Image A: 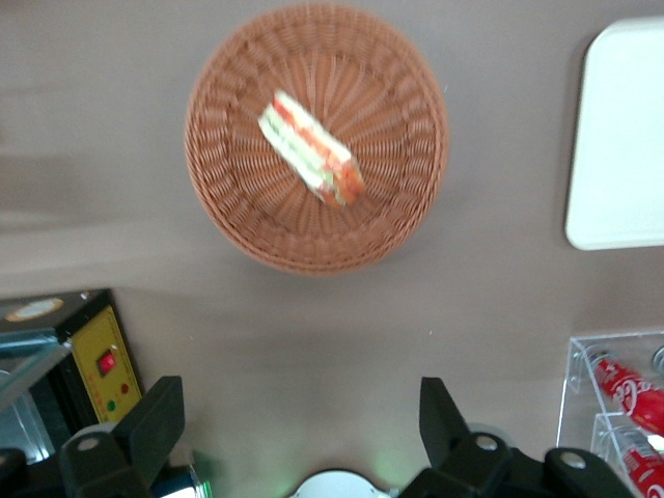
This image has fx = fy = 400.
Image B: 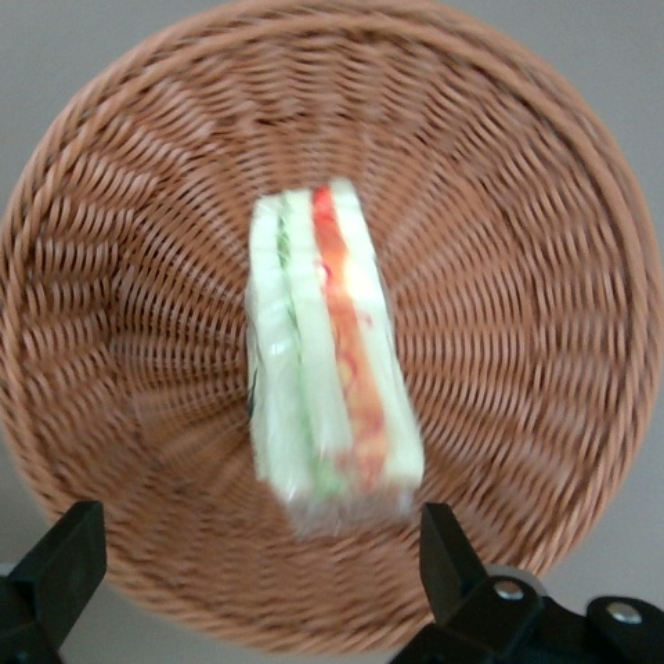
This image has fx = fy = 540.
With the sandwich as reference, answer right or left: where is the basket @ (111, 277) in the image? Left
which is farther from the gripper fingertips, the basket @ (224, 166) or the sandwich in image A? The basket
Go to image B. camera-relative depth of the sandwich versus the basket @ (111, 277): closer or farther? Closer
